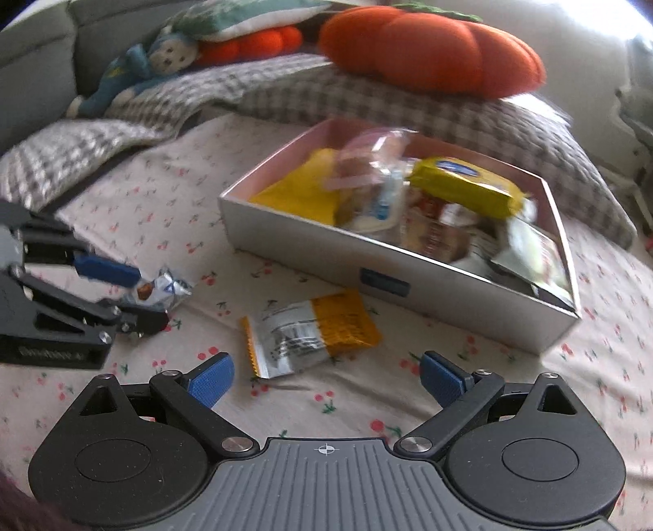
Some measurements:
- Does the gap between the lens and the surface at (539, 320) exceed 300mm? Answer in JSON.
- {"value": false}
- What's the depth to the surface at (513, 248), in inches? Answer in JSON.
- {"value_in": 6.3}
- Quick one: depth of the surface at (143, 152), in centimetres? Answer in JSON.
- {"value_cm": 35.1}
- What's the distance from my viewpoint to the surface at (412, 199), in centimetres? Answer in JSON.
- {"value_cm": 20.9}
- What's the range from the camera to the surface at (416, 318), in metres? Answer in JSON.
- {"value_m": 0.189}
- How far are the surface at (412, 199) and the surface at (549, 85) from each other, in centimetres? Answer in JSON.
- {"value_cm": 197.7}
